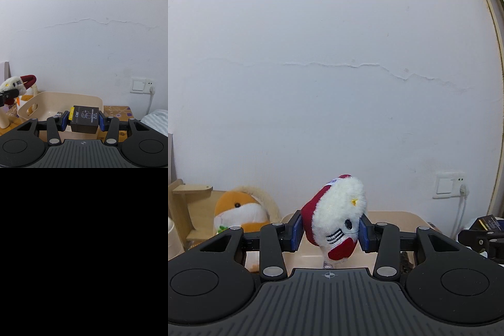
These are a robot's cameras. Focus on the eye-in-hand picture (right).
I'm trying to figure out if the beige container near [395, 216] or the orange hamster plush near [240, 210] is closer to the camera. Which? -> the orange hamster plush
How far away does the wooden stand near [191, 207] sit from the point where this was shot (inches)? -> 16.2 in
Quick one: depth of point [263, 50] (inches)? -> 15.4 in
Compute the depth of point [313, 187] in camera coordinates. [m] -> 0.498 m
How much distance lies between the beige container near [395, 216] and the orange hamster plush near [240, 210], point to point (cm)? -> 33.0 cm
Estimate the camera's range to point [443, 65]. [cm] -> 47.6 cm
